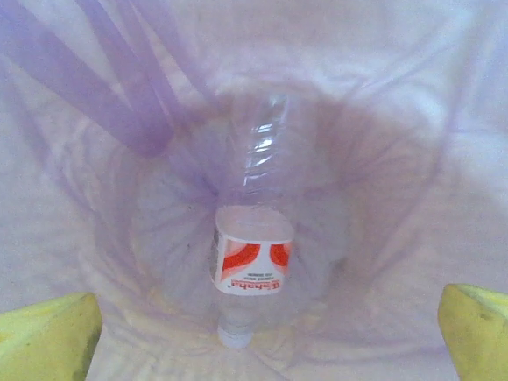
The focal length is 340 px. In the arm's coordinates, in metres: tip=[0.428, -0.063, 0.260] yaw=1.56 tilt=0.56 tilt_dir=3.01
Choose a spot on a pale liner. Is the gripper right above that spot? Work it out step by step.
Pale liner: pixel (400, 92)
Spot straight below the gripper: (251, 248)
Gap right in the image ≈ 0.084 m
Gap up in the image ≈ 0.091 m
Image right, in the arm's axes = (cos(yaw), sin(yaw)) = (cos(1.56), sin(1.56)) = (0.011, 1.000)
Image up, in the arm's axes = (-sin(yaw), cos(yaw)) = (-1.000, 0.011)
Move = gap right × image right + gap up × image up = 0.084 × (0.011, 1.000) + 0.091 × (-1.000, 0.011) = (-0.090, 0.085) m
Target = tip + move = (0.428, -0.063) + (-0.090, 0.085) = (0.338, 0.022) m
Distance to move = √((-0.090)² + 0.085²) = 0.124 m
Lined up (within 0.02 m)? 0.124 ≥ 0.02, so no
